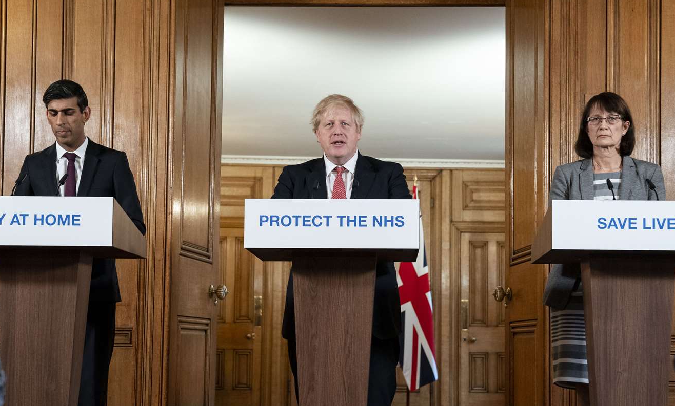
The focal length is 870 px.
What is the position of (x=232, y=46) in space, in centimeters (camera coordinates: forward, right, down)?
(636, -76, -114)

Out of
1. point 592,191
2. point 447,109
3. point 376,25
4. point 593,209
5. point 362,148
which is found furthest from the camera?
point 362,148

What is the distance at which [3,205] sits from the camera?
223cm

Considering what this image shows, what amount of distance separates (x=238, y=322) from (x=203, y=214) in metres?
5.64

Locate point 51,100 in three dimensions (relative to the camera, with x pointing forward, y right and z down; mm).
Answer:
(3041, -989, -354)

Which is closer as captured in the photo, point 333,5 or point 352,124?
point 352,124

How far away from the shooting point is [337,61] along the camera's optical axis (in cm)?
666

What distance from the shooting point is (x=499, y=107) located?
7738mm

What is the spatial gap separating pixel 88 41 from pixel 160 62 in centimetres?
35

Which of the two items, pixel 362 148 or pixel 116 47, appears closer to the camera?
pixel 116 47

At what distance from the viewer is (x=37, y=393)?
233 centimetres

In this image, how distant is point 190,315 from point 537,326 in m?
1.54

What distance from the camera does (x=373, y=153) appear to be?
9609 millimetres

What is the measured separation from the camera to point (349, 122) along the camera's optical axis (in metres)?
2.97

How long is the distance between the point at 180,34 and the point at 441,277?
6.27 m

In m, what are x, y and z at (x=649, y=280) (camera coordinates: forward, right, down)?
(2.30, 0.83, 0.21)

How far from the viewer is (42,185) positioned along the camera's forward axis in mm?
2980

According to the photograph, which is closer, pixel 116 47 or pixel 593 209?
pixel 593 209

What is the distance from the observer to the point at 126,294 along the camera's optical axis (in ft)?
12.2

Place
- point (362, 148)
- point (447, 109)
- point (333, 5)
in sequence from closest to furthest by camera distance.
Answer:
point (333, 5), point (447, 109), point (362, 148)

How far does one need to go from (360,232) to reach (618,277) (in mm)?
699

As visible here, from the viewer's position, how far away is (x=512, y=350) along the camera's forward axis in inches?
162

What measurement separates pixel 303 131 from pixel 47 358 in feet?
21.3
